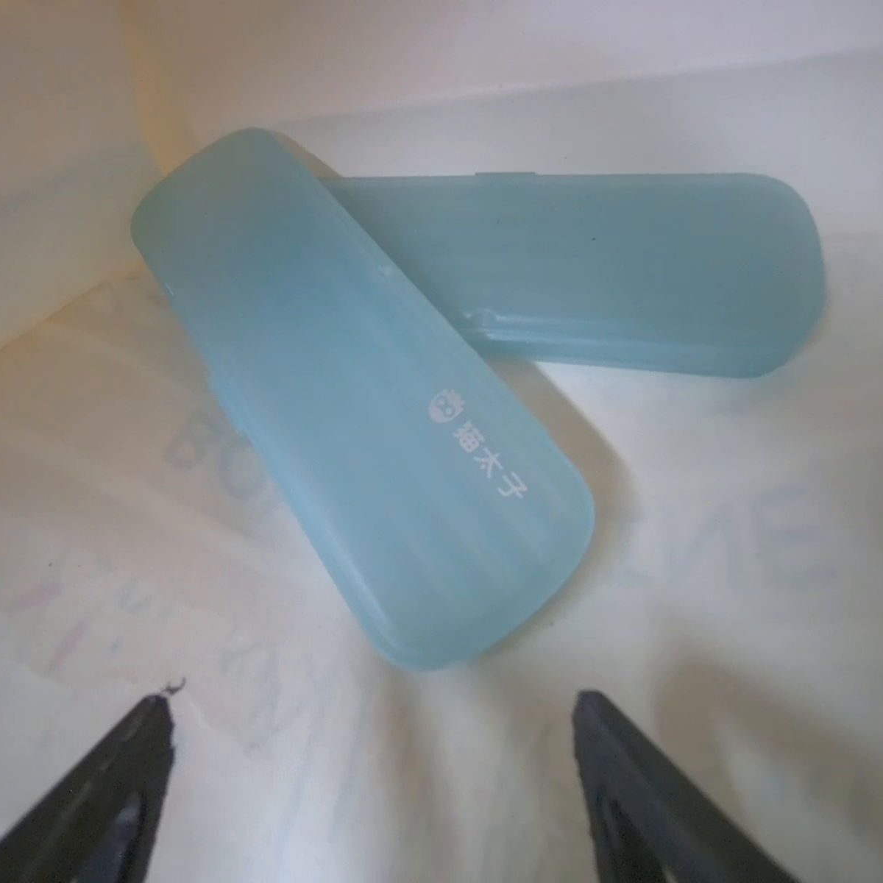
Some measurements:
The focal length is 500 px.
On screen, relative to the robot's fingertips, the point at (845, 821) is lower.
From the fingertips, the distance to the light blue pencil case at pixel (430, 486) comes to 6.5 cm.
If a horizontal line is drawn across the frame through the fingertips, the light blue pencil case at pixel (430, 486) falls above it.
